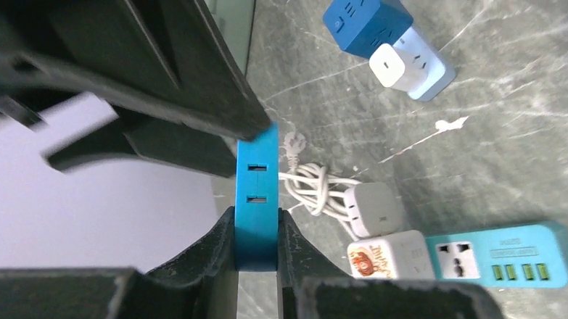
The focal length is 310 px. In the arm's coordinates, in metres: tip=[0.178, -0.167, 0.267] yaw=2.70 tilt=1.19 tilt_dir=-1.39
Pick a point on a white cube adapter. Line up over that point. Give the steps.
White cube adapter: at (384, 257)
Going straight down, the gripper lands at: (492, 190)
Gap right in the picture ≈ -0.051 m
Gap up in the picture ≈ -0.062 m
Picture right, in the arm's axes = (cos(yaw), sin(yaw)) = (cos(2.70), sin(2.70)) = (-0.904, 0.427)
Picture up, in the arm's axes = (-sin(yaw), cos(yaw)) = (-0.427, -0.904)
Move = gap right × picture right + gap up × picture up = -0.051 × (-0.904, 0.427) + (-0.062) × (-0.427, -0.904) = (0.073, 0.034) m
Target = tip + move = (0.178, -0.167) + (0.073, 0.034) = (0.251, -0.133) m
Length of the move = √(0.073² + 0.034²) = 0.081 m
Already lined up (within 0.02 m)? 0.081 ≥ 0.02, so no
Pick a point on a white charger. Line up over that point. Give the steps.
White charger: at (374, 206)
Going straight down, the gripper lands at: (492, 190)
Gap right in the picture ≈ -0.086 m
Gap up in the picture ≈ -0.021 m
Picture right, in the arm's axes = (cos(yaw), sin(yaw)) = (cos(2.70), sin(2.70)) = (-0.904, 0.427)
Picture up, in the arm's axes = (-sin(yaw), cos(yaw)) = (-0.427, -0.904)
Move = gap right × picture right + gap up × picture up = -0.086 × (-0.904, 0.427) + (-0.021) × (-0.427, -0.904) = (0.087, -0.018) m
Target = tip + move = (0.178, -0.167) + (0.087, -0.018) = (0.265, -0.185) m
Length of the move = √(0.087² + (-0.018)²) = 0.089 m
Already lined up (within 0.02 m)? 0.089 ≥ 0.02, so no
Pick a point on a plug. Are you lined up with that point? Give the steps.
Plug: at (257, 182)
Going straight down, the gripper lands at: (492, 190)
Gap right in the picture ≈ 0.024 m (measured in the arm's xy plane; from this camera angle, the point appears left of the landing spot)
Gap up in the picture ≈ 0.016 m
Picture right, in the arm's axes = (cos(yaw), sin(yaw)) = (cos(2.70), sin(2.70)) = (-0.904, 0.427)
Picture up, in the arm's axes = (-sin(yaw), cos(yaw)) = (-0.427, -0.904)
Move = gap right × picture right + gap up × picture up = 0.024 × (-0.904, 0.427) + 0.016 × (-0.427, -0.904) = (-0.029, -0.004) m
Target = tip + move = (0.178, -0.167) + (-0.029, -0.004) = (0.149, -0.171) m
Length of the move = √((-0.029)² + (-0.004)²) = 0.029 m
Lined up (within 0.02 m)? 0.029 ≥ 0.02, so no
